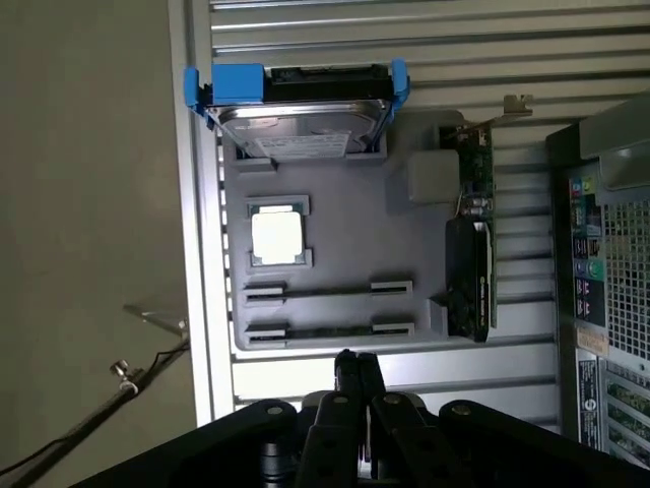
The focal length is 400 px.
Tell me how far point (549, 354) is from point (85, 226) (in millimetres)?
1294

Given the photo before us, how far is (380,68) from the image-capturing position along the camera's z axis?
8.13 inches

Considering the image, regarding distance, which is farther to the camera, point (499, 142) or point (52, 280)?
point (52, 280)

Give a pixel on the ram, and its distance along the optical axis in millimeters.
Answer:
(325, 331), 356 millimeters

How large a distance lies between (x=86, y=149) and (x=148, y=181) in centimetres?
21.9

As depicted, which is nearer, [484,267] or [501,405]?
[484,267]

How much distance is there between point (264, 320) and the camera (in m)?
0.358

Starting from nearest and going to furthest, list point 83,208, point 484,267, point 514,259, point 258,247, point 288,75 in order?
point 288,75
point 484,267
point 258,247
point 514,259
point 83,208

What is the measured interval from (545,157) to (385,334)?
21.9 cm

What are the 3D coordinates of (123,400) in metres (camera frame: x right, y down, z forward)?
(-0.258, 0.194, 0.508)

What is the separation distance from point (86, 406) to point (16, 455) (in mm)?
282

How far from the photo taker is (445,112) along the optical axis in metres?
0.355

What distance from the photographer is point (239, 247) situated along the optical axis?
355 mm

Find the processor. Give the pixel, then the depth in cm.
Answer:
[276, 233], 34.3 cm

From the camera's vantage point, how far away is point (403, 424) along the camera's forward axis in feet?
0.313

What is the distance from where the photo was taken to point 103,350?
1.235 meters

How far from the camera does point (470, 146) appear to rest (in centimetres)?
29.5

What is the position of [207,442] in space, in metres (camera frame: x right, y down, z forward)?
(-0.025, 0.042, 0.086)

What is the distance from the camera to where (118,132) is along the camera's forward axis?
1224 millimetres
